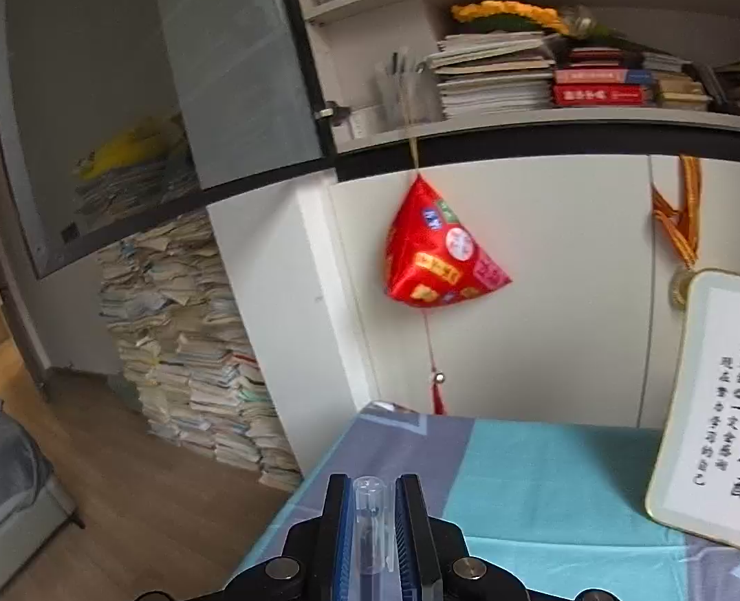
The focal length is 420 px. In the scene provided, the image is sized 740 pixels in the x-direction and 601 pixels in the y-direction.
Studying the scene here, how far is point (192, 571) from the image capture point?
0.898m

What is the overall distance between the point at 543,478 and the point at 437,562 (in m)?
0.388

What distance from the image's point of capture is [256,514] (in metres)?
1.078

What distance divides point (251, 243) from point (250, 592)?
29.65 inches

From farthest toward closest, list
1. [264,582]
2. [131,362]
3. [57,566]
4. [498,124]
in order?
[131,362], [57,566], [498,124], [264,582]

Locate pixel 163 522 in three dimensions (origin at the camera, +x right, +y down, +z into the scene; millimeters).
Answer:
(-666, 674, 1089)

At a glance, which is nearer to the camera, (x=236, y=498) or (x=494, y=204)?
(x=494, y=204)

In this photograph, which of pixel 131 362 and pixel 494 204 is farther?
pixel 131 362

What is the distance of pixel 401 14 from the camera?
61.7cm

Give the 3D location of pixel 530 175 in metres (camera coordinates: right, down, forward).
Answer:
(0.226, -0.188, 0.562)

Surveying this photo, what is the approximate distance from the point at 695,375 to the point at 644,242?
0.290 m

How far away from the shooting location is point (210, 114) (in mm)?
526

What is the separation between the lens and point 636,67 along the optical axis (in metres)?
0.540

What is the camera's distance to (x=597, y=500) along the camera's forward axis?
0.344 meters

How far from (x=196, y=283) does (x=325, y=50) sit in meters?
0.656

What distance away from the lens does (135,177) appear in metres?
0.430

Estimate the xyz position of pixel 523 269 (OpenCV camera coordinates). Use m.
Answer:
(0.233, -0.052, 0.618)

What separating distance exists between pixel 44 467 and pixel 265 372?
93.5cm

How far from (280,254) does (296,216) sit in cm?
8.3

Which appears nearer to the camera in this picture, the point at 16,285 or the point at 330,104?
the point at 330,104

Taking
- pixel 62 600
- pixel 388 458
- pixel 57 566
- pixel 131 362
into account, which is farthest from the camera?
pixel 131 362

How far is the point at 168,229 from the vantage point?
1014 mm

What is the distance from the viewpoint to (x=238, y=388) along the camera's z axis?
1136 mm
